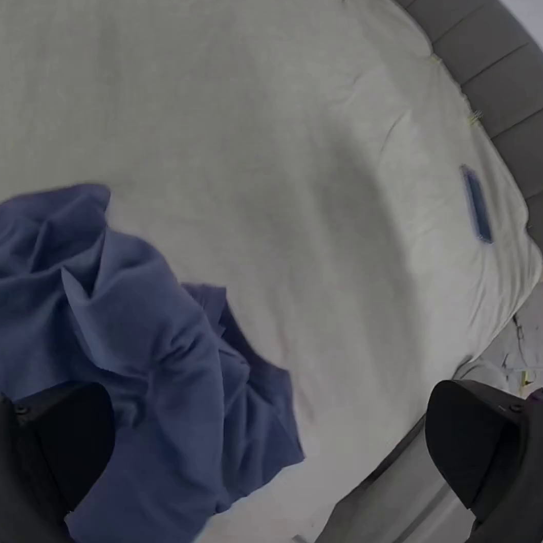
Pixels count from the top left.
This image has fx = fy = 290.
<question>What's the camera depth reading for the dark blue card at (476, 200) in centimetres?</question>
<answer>46.1</answer>
